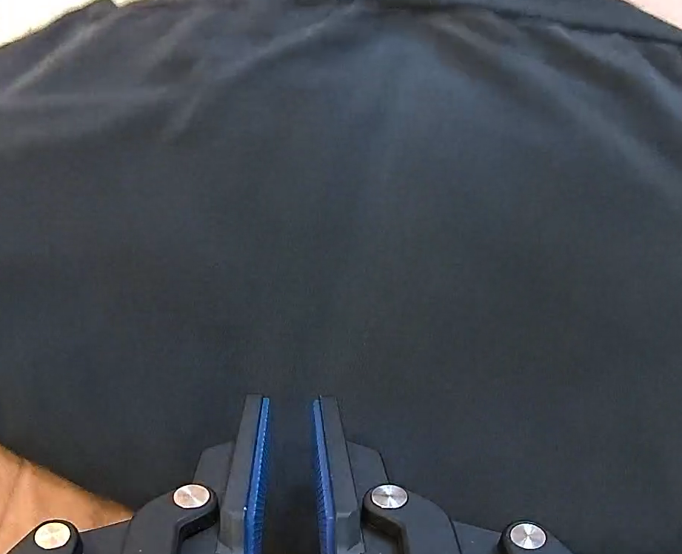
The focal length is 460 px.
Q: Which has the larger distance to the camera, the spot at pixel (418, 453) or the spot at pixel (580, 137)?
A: spot at pixel (580, 137)
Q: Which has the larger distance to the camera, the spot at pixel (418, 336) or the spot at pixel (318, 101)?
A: spot at pixel (318, 101)
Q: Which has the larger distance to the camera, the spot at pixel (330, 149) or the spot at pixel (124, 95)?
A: spot at pixel (124, 95)
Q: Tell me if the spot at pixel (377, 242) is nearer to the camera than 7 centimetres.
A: No.
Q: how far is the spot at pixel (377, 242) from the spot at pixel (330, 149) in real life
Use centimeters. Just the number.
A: 4.3
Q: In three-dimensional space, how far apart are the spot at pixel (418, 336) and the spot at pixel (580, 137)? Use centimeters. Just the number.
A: 11.5
